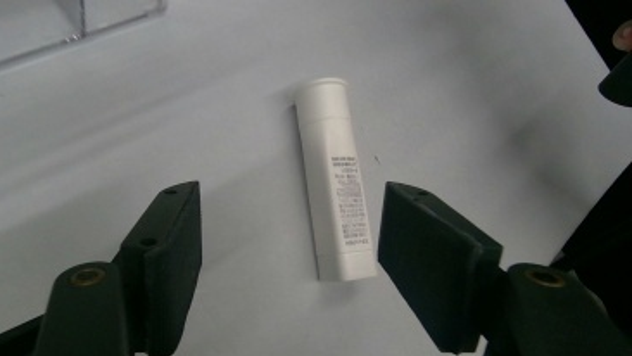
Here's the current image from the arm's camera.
Measured side to side, is the tube larger than 0.05 m?
no
How long is the tube? (in metres) Digits only.
0.095
please estimate depth for the tube
(in metres) Digits only.
0.170
